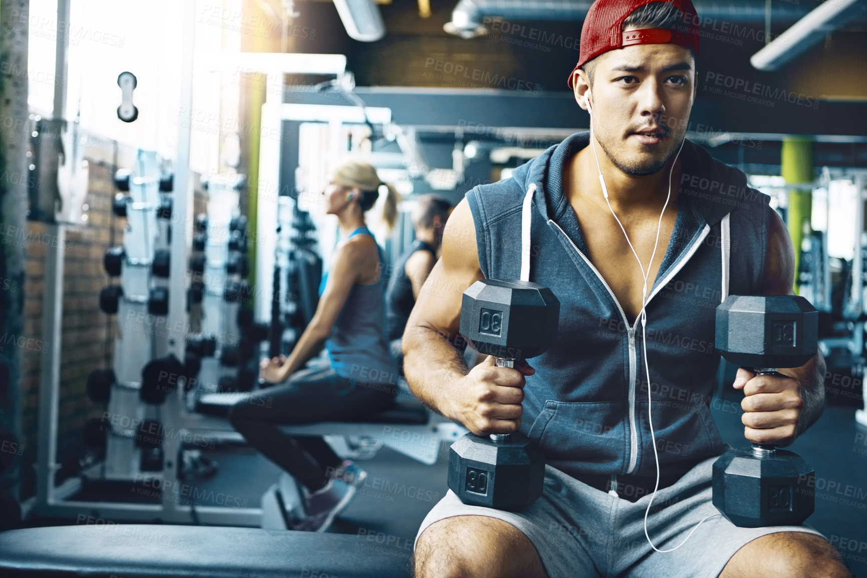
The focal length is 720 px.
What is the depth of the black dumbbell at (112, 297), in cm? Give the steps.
Edge pixels: (111, 284), (111, 314)
Real span ≈ 12.6 cm
Span in pixels = 314 − 284 = 30 px
Distance from the camera = focal length × real span / span in pixels = 720 × 12.6 / 30 = 302.4 cm
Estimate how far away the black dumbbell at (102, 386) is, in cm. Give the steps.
Edge pixels: (100, 369), (100, 404)
Real span ≈ 14.1 cm
Span in pixels = 404 − 369 = 35 px
Distance from the camera = focal length × real span / span in pixels = 720 × 14.1 / 35 = 290.1 cm
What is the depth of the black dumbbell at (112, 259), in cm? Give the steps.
Edge pixels: (116, 246), (110, 276)
Real span ≈ 12.9 cm
Span in pixels = √((116 − 110)² + (276 − 246)²) = 31 px
Distance from the camera = focal length × real span / span in pixels = 720 × 12.9 / 31 = 299.6 cm
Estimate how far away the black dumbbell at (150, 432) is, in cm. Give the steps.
Edge pixels: (148, 418), (148, 448)
Real span ≈ 12.0 cm
Span in pixels = 448 − 418 = 30 px
Distance from the camera = focal length × real span / span in pixels = 720 × 12.0 / 30 = 288.0 cm
